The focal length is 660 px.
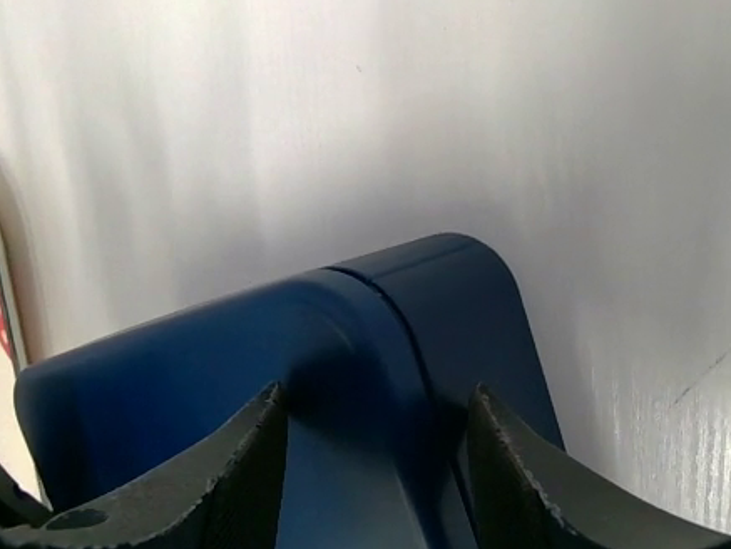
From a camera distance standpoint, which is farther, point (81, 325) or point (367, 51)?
point (81, 325)

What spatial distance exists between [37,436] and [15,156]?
17.7 centimetres

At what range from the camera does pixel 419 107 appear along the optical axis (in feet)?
0.616

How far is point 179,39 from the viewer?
0.243m

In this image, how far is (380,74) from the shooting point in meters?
0.193

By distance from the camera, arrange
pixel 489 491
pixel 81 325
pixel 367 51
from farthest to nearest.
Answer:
pixel 81 325 > pixel 367 51 > pixel 489 491

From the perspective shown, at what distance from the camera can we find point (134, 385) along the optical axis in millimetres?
182

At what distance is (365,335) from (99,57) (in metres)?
0.202

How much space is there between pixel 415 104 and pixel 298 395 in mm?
90

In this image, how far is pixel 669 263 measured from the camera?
154mm

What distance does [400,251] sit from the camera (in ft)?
0.554

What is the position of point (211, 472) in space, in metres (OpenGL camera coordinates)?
(-0.021, -0.028, -0.090)

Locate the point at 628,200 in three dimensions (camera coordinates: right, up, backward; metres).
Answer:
(0.063, 0.018, -0.157)

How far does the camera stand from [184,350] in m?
0.168

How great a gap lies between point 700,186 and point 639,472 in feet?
0.249

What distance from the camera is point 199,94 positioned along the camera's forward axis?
24.2 centimetres

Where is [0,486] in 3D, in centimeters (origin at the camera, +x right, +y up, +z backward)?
(-13.3, -7.7, -23.7)

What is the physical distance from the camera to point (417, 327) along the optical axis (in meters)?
0.143

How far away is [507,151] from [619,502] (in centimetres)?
11.2

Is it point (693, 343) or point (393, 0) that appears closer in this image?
point (693, 343)

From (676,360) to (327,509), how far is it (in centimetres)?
9.2

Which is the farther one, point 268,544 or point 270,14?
point 270,14

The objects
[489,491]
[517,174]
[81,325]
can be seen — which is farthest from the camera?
[81,325]
